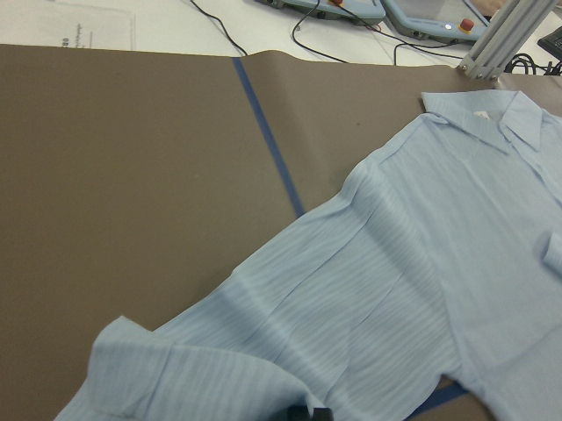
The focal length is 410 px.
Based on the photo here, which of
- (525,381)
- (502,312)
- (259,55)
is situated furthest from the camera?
(259,55)

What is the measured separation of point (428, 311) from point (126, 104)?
0.333 m

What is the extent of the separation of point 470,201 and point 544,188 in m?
0.139

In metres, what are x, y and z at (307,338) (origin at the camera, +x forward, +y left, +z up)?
(0.300, -0.019, -0.092)

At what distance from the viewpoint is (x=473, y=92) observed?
0.601 meters

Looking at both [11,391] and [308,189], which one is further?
[308,189]

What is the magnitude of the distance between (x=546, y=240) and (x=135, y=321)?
43.3 cm

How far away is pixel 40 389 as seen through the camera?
0.234 meters

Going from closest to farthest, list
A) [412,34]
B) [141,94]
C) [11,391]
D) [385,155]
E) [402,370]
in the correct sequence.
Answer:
[11,391], [402,370], [141,94], [385,155], [412,34]

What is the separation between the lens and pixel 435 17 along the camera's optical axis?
93.6 cm

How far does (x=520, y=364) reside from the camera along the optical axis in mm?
340

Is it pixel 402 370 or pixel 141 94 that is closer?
pixel 402 370

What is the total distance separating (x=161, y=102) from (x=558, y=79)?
2.363 feet

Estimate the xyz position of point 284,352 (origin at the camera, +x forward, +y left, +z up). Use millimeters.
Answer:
(289, -2, -98)

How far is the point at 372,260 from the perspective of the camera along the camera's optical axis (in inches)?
14.20

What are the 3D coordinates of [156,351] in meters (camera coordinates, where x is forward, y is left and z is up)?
(0.192, 0.059, -0.065)

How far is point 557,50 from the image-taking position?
1.103m

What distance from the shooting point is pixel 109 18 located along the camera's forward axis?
630 mm

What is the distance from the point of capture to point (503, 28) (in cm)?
56.3

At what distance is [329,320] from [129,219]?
0.173 m

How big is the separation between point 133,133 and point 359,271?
235 mm

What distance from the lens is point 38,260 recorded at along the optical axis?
278mm

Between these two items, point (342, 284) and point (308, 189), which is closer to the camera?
point (342, 284)
